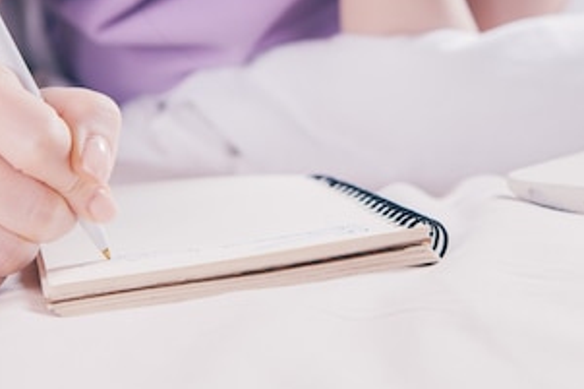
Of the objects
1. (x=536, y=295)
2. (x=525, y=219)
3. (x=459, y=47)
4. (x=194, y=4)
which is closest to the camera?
(x=536, y=295)

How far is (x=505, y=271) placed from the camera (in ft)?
1.67

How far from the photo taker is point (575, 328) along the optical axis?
0.43 metres

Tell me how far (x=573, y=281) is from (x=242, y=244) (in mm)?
142

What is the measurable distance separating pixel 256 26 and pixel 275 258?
518 millimetres

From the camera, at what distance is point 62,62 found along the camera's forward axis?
1117 mm

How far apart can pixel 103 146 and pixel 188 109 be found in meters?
0.44

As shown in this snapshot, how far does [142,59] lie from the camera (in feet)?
3.43

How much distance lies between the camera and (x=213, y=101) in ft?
2.96

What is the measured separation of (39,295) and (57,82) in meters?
0.57

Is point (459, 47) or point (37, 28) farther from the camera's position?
point (37, 28)

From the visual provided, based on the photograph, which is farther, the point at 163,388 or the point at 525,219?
the point at 525,219

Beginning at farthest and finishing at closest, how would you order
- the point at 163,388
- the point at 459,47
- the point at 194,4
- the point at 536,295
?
1. the point at 194,4
2. the point at 459,47
3. the point at 536,295
4. the point at 163,388

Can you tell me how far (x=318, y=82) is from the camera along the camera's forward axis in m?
0.86

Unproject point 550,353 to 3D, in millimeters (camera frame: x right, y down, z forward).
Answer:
(86, 53, 411)

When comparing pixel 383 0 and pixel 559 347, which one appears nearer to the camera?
pixel 559 347

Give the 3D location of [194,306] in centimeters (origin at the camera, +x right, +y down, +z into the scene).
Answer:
(-4, 4, 50)

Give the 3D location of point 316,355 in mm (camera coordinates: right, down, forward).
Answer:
(8, 55, 425)

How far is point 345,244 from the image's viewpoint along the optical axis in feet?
1.74

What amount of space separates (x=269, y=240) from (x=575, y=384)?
0.62 feet

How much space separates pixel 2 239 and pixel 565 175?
0.96 ft

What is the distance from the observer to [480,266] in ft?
1.71

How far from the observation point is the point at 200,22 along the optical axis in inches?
39.4
